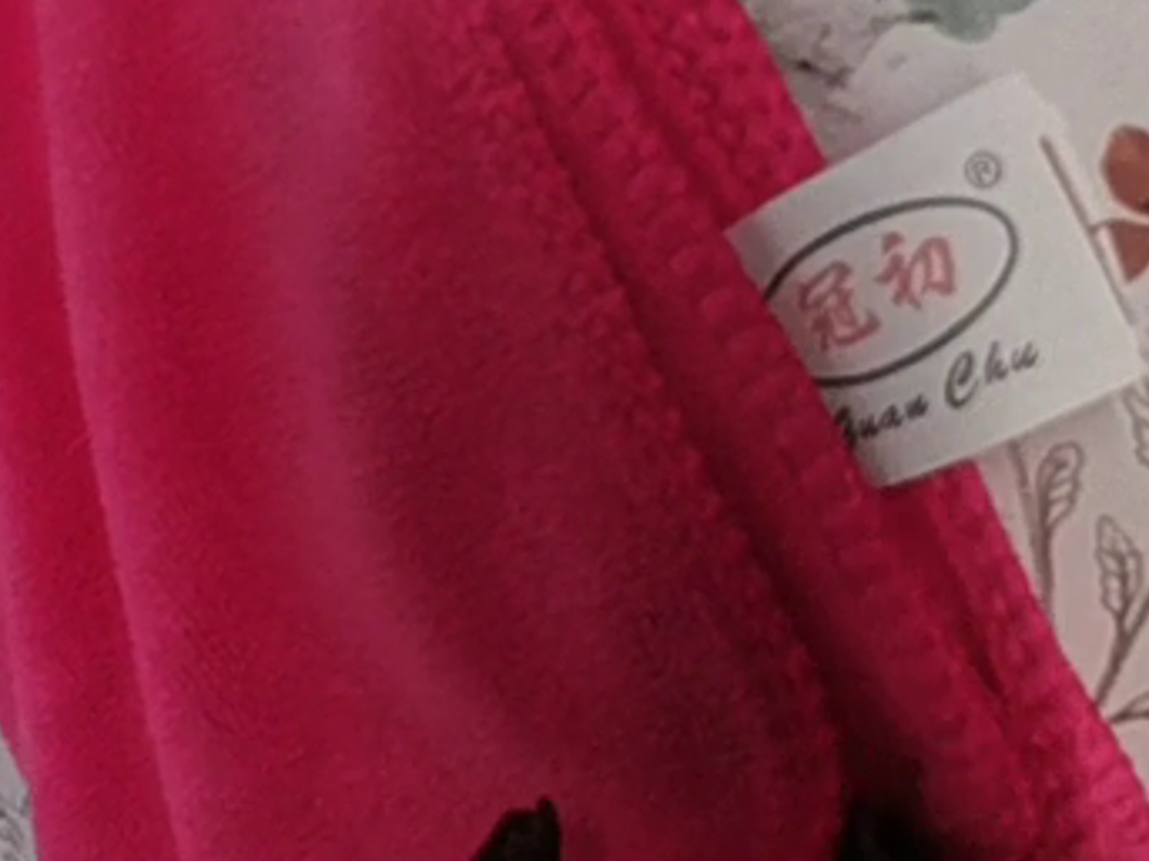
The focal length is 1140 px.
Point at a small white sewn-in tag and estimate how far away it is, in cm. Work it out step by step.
Pixel: (942, 293)
Edge pixels: (878, 143), (1023, 434)
Size in pixels = √((1023 - 878)² + (434 - 143)²) = 325 px
Real size ≈ 2.4 cm
Depth = focal length × real size / size in pixels = 1140 × 2.4 / 325 = 8.4 cm
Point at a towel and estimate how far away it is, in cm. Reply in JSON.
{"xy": [262, 122], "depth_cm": 10.6}
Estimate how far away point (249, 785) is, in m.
0.113
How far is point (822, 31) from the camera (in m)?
0.096
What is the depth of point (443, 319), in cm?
10.0
